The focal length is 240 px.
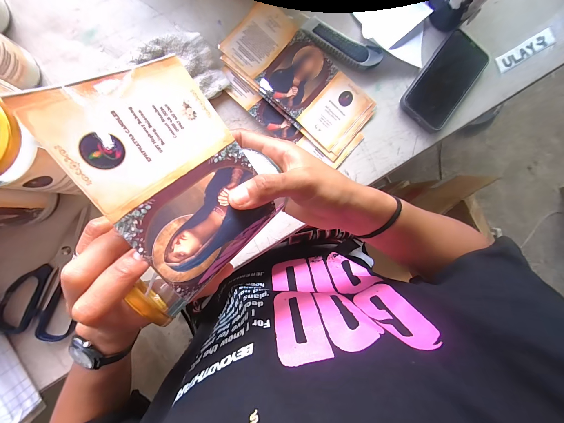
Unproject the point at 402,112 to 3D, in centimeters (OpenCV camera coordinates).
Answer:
(18.3, -15.1, 36.3)

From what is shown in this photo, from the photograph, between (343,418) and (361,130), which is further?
(361,130)

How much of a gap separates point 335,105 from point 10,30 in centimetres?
42.2

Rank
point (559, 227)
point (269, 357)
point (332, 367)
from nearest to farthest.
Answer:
point (332, 367), point (269, 357), point (559, 227)

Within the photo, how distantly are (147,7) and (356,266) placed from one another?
47.2cm

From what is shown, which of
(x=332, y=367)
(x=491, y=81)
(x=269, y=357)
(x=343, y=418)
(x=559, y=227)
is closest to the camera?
(x=343, y=418)

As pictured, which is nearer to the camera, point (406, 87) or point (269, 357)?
point (269, 357)

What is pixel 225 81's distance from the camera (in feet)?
1.064

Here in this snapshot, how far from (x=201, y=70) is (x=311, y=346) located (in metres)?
0.346

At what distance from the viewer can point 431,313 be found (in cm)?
22.5

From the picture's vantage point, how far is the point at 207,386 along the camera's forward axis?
0.209 m

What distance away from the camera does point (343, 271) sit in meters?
0.379

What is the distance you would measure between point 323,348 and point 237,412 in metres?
0.080

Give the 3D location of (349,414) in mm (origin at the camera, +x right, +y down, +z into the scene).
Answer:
(43, 129, 152)

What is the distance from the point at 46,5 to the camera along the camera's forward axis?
11.84 inches

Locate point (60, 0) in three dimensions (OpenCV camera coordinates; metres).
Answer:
(-0.279, -0.266, 0.302)

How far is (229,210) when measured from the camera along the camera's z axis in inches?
6.86

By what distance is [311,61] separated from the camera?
0.342 meters

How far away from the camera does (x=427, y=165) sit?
118.7 cm

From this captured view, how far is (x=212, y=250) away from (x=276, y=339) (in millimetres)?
122

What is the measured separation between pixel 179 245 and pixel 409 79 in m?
0.404

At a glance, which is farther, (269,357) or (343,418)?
(269,357)

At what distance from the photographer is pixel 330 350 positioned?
201 millimetres
